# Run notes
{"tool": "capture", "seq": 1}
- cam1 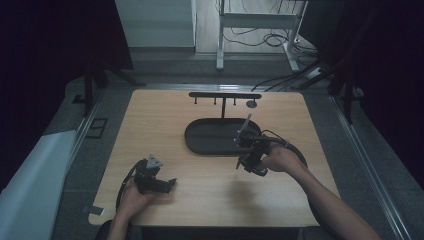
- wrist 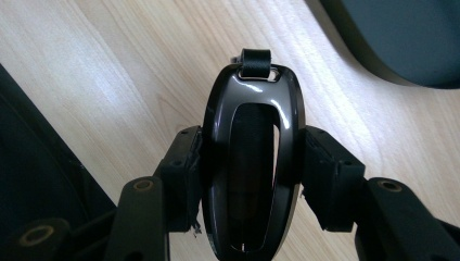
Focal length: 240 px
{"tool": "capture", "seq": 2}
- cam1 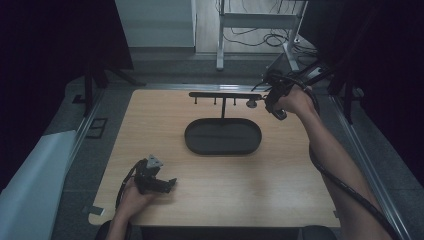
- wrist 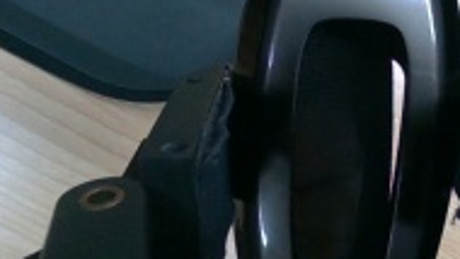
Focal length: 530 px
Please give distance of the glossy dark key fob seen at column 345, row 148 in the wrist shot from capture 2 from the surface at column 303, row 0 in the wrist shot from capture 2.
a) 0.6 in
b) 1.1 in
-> b
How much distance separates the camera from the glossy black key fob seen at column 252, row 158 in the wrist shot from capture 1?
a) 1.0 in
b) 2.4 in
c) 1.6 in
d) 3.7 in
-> d
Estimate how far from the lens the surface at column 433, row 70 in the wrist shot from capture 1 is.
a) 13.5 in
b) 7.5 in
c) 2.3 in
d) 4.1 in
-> b
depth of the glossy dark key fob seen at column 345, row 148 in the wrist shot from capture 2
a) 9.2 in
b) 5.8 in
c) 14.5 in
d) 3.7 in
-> d
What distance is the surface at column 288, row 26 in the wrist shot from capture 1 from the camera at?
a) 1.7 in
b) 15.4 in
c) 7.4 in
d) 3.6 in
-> c
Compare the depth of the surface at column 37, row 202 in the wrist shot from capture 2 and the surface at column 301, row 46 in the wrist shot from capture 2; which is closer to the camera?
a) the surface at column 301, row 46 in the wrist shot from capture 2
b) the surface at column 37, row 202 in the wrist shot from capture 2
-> a
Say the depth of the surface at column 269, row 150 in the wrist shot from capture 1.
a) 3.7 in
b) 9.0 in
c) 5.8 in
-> a
